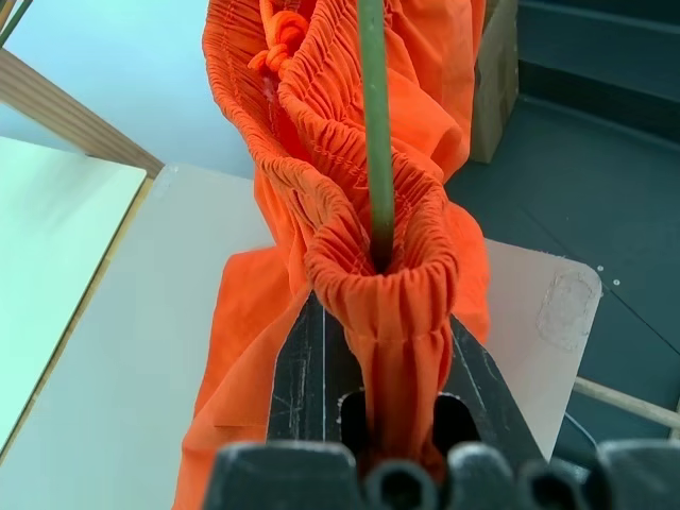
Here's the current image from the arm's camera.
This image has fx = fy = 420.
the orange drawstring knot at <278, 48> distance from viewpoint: 4.7 inches
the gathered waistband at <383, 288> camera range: 2.2 inches
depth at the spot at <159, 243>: 17.4 inches
